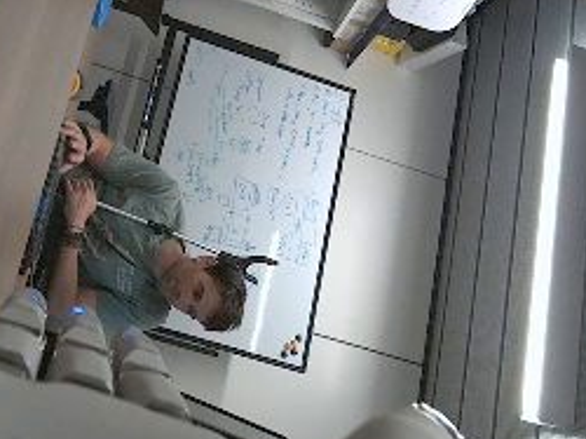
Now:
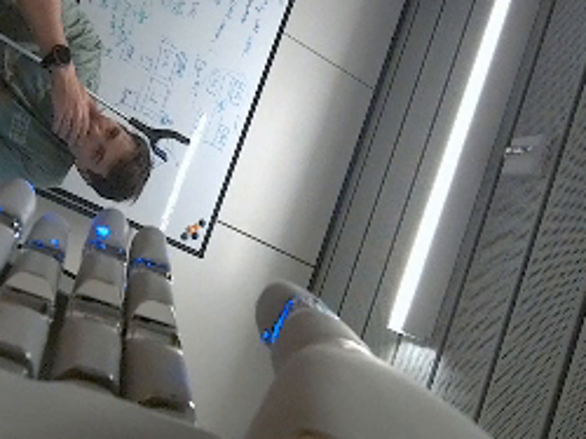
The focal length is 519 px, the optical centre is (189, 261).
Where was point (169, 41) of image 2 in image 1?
[242, 176]
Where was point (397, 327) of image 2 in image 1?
[532, 417]
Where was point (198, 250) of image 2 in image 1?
[298, 365]
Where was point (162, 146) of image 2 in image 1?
[251, 272]
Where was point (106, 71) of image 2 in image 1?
[188, 214]
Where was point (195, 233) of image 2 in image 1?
[294, 349]
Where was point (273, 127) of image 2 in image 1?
[352, 235]
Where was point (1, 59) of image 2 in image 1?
[103, 225]
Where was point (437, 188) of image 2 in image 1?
[539, 264]
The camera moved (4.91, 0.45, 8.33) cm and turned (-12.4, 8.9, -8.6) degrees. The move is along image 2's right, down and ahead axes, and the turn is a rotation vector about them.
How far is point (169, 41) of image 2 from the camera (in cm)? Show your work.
In image 1: (242, 176)
Lens distortion: small, but non-square pixels can throw off triangulation
Depth by eye ≈ 203.6 cm
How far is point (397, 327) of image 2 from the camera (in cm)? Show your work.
In image 1: (532, 417)
Lens distortion: small, but non-square pixels can throw off triangulation
Depth by eye ≈ 176.2 cm
